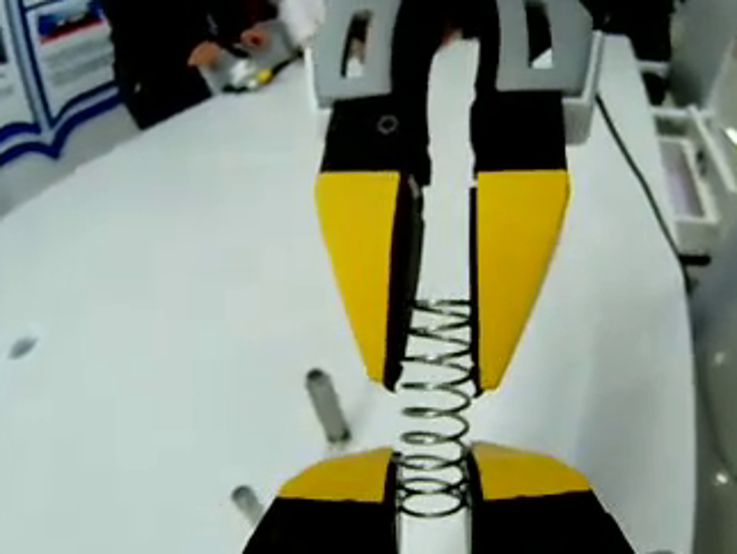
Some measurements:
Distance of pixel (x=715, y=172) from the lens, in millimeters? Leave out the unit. 558
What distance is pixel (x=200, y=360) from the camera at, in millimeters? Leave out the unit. 381
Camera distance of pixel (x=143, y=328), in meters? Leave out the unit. 0.429
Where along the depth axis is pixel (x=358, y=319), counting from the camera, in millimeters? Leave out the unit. 103
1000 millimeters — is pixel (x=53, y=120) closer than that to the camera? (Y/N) N
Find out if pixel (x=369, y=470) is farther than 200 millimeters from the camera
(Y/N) N
